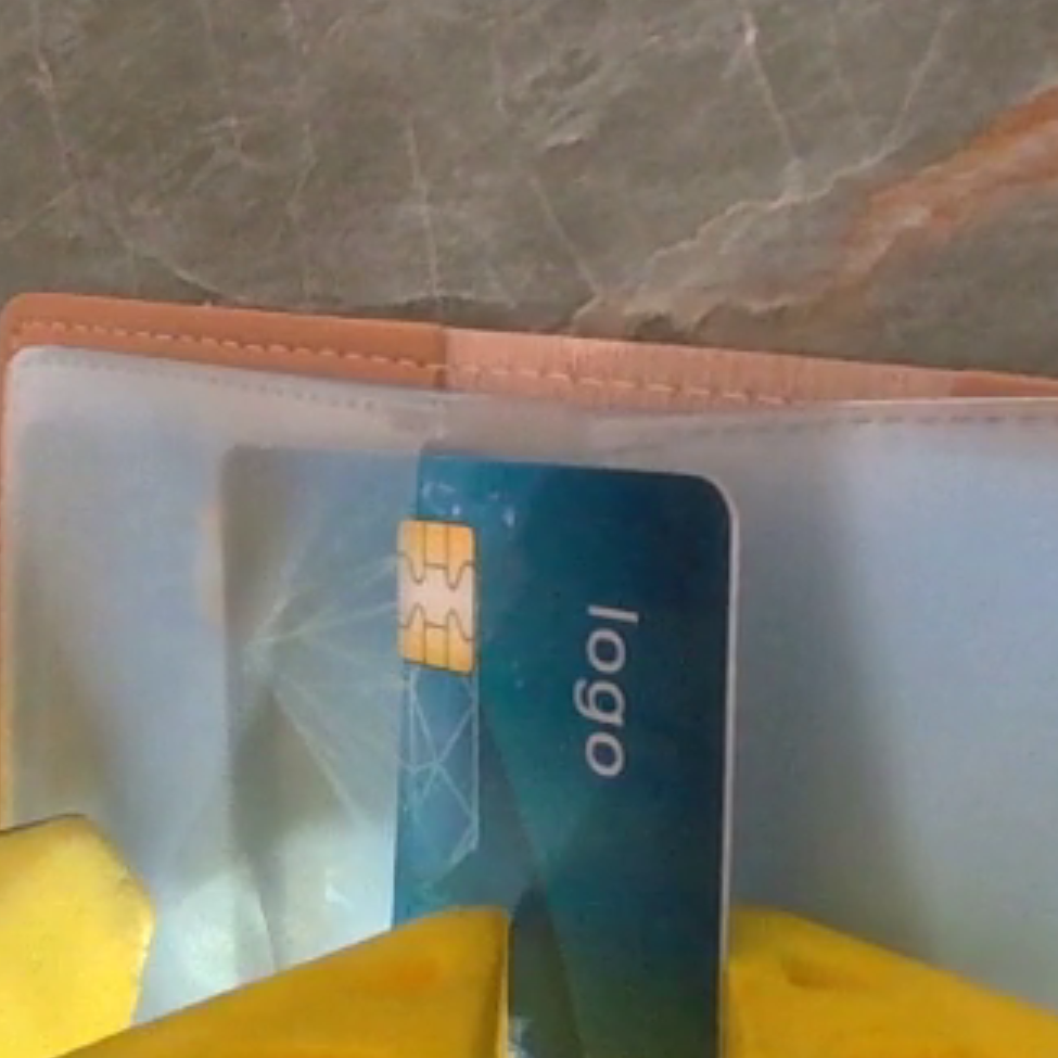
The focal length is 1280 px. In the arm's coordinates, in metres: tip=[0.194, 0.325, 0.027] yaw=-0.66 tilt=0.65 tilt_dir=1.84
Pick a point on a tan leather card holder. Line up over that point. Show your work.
Tan leather card holder: pixel (1020, 698)
Spot straight below the gripper: (617, 969)
Offset right in the picture: about 0.027 m
Offset up in the picture: about 0.022 m
Picture right, in the arm's axes = (cos(yaw), sin(yaw)) = (cos(-0.66), sin(-0.66)) = (0.790, -0.613)
Picture up, in the arm's axes = (-sin(yaw), cos(yaw)) = (0.613, 0.790)
Move = offset right * picture right + offset up * picture up = 0.027 * (0.790, -0.613) + 0.022 * (0.613, 0.790) = (0.035, 0.001) m
Goal = tip + move = (0.194, 0.325) + (0.035, 0.001) = (0.229, 0.326) m
Distance to move = sqrt(0.035^2 + 0.001^2) = 0.035 m
Lined up to begin with (within 0.02 m)? 0.035 >= 0.02, so no
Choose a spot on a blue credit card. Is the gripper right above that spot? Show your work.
Blue credit card: pixel (568, 662)
Spot straight below the gripper: (617, 969)
Offset right in the picture: about -0.001 m
Offset up in the picture: about 0.024 m
Picture right, in the arm's axes = (cos(yaw), sin(yaw)) = (cos(-0.66), sin(-0.66)) = (0.790, -0.613)
Picture up, in the arm's axes = (-sin(yaw), cos(yaw)) = (0.613, 0.790)
Move = offset right * picture right + offset up * picture up = -0.001 * (0.790, -0.613) + 0.024 * (0.613, 0.790) = (0.014, 0.020) m
Goal = tip + move = (0.194, 0.325) + (0.014, 0.020) = (0.208, 0.345) m
Distance to move = sqrt(0.014^2 + 0.020^2) = 0.024 m
Lined up (within 0.02 m)? 0.024 >= 0.02, so no
